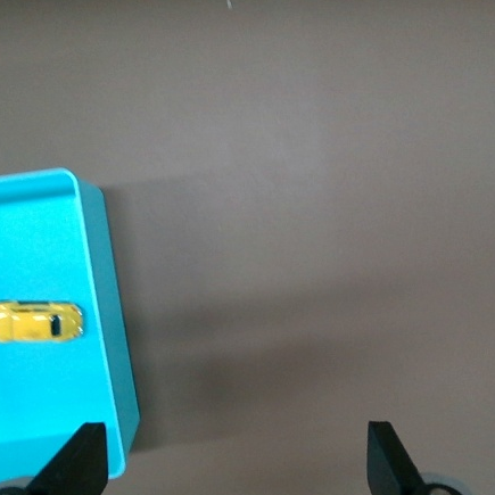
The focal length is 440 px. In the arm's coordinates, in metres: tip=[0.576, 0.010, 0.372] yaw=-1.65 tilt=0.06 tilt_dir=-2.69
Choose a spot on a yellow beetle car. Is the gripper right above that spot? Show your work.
Yellow beetle car: at (14, 320)
Where the gripper would land: (249, 271)
Error right in the image ≈ -0.264 m
Error up in the image ≈ -0.042 m
Image right, in the arm's axes = (cos(yaw), sin(yaw)) = (cos(-1.65), sin(-1.65)) = (-0.079, -0.997)
Image up, in the arm's axes = (-sin(yaw), cos(yaw)) = (0.997, -0.079)
Move = error right · image right + error up · image up = -0.264 · (-0.079, -0.997) + (-0.042) · (0.997, -0.079) = (-0.021, 0.267) m
Target = tip + move = (0.576, 0.010) + (-0.021, 0.267) = (0.555, 0.277) m
Distance to move = √((-0.021)² + 0.267²) = 0.268 m
Lined up (within 0.02 m)? 0.268 ≥ 0.02, so no
